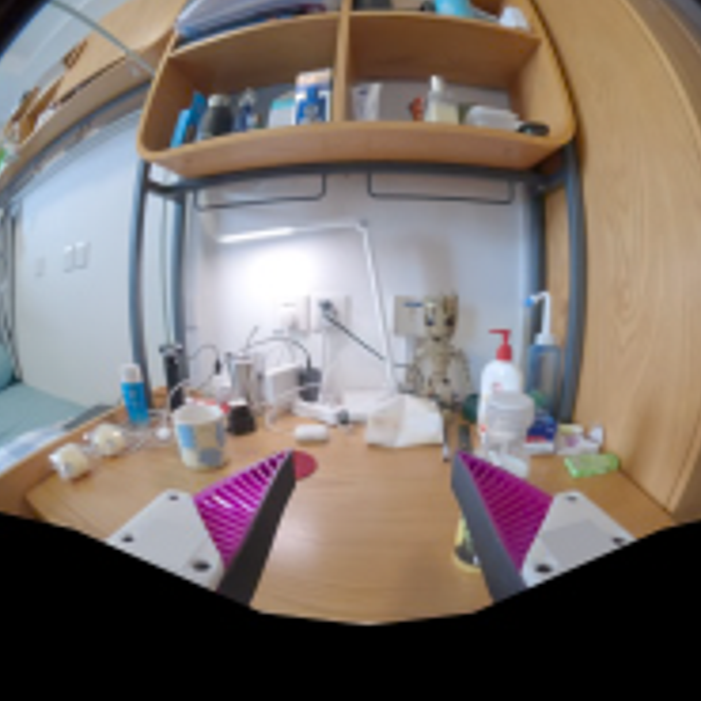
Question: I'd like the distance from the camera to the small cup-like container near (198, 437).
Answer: About 45.7 centimetres.

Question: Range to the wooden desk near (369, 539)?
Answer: 37.3 centimetres or so.

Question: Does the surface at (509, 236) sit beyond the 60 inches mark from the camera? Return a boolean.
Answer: false

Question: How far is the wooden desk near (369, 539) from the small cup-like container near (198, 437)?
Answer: Roughly 28.7 centimetres.

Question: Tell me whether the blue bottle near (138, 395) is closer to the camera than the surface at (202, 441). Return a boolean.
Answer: false

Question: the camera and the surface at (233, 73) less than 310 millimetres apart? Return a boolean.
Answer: false

